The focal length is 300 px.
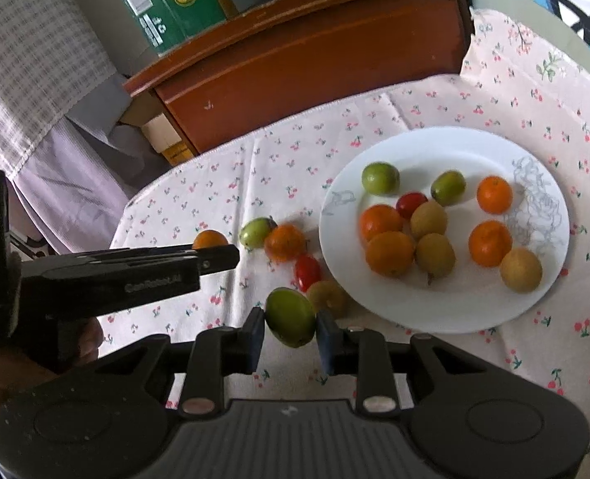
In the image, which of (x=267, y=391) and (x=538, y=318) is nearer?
(x=538, y=318)

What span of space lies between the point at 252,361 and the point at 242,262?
19.2 centimetres

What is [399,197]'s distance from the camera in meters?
0.229

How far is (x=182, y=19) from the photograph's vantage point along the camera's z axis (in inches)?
11.20

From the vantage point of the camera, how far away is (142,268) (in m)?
0.118

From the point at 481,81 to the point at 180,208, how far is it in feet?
1.402

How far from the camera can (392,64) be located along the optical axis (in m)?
0.341

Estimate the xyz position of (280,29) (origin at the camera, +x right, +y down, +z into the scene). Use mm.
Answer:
(-16, -253, 309)

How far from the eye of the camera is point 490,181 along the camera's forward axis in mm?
192

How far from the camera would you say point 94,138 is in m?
0.496

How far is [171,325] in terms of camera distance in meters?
0.265

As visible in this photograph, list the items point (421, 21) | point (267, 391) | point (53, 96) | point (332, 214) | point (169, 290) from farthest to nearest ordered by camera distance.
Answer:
point (53, 96)
point (421, 21)
point (332, 214)
point (267, 391)
point (169, 290)

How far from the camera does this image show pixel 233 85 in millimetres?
370

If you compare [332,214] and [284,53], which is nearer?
[332,214]

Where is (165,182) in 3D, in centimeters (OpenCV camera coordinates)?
(-20.1, -9.0, 44.5)

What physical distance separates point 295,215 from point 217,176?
157 millimetres

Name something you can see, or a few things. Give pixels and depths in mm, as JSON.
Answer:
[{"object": "yellowish fruit", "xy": [327, 298], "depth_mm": 200}, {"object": "green pear-like fruit", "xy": [255, 233], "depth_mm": 265}, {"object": "white plate", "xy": [521, 303], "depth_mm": 147}, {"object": "red tomato", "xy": [306, 271], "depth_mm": 227}]

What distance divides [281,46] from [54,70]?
47.2 centimetres
